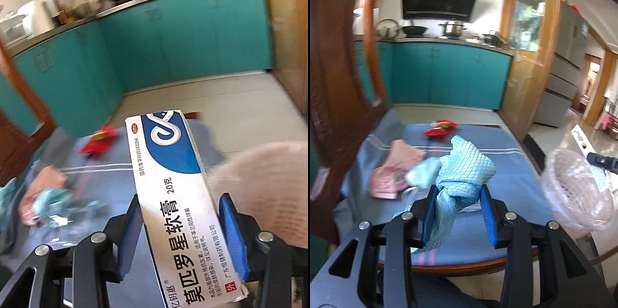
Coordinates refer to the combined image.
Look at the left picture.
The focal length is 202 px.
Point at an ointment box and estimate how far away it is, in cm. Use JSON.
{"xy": [176, 197], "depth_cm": 10.8}
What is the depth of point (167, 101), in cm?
148.2
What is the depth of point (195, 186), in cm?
11.1
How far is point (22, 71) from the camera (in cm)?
63.4
